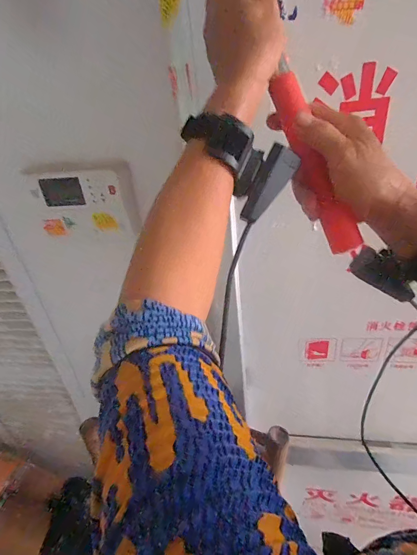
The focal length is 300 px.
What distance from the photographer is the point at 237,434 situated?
6.14 inches

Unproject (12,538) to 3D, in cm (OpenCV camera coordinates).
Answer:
(-54.6, 72.9, 83.4)

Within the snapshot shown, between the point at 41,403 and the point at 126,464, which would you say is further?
the point at 41,403

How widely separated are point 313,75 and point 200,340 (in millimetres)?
329

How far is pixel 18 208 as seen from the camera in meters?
0.553

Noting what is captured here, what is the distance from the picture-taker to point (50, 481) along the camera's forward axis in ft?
3.142

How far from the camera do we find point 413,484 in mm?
749

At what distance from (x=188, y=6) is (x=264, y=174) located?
0.678ft

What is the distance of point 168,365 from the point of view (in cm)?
18.4

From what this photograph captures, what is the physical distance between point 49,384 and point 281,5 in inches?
37.13

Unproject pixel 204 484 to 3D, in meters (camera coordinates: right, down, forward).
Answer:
(-0.002, 0.089, 0.129)

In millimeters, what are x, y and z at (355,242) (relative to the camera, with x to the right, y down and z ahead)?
(145, -34, 295)

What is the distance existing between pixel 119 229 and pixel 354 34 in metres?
0.417

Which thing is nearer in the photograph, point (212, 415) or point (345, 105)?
point (212, 415)

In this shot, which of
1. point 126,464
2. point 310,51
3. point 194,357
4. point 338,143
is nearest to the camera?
point 126,464

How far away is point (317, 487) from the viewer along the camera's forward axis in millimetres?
799

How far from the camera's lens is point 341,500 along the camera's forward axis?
791 mm

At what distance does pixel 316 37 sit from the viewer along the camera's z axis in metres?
0.325

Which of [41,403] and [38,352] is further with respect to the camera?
[41,403]

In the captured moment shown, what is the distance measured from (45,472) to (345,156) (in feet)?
3.943

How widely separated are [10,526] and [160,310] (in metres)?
1.086

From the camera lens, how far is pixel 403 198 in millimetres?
259

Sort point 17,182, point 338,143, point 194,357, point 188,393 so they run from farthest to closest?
point 17,182 > point 338,143 > point 194,357 > point 188,393
